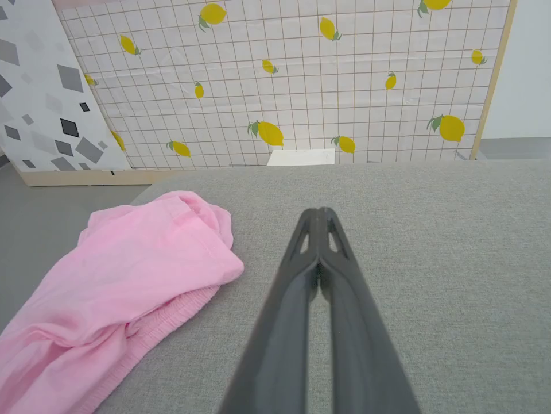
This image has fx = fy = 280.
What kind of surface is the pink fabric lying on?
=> It is lying on a flat grey surface with a fine, cloth-like texture.
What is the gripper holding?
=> Nothing
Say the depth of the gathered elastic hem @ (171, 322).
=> about 24.2 cm
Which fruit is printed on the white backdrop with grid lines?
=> Lemons
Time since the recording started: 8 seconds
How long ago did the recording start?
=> 8 seconds
